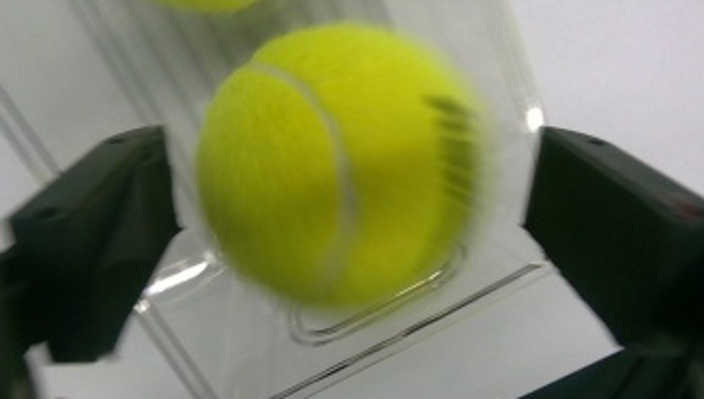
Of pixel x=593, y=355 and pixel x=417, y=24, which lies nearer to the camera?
Pixel x=417, y=24
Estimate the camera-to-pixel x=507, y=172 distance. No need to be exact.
19 cm
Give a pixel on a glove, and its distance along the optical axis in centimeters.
Not in frame
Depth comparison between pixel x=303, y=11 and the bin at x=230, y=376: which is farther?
The bin at x=230, y=376
